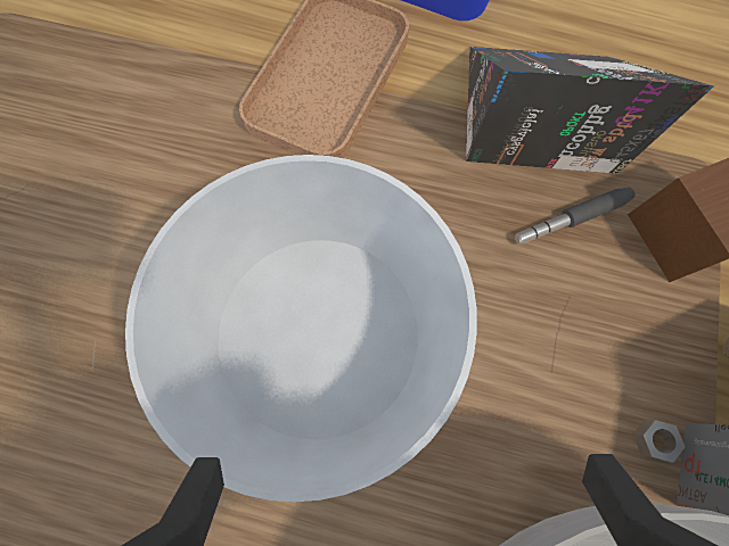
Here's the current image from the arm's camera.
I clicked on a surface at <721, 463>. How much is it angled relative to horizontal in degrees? 90
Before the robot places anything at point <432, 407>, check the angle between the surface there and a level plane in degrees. 82
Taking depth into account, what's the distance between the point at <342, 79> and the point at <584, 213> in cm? 15.4
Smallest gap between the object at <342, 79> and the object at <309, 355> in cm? 4.0
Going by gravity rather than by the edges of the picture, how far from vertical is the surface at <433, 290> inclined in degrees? 13
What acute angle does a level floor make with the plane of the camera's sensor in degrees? 16
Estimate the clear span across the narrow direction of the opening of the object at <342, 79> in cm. 6.1
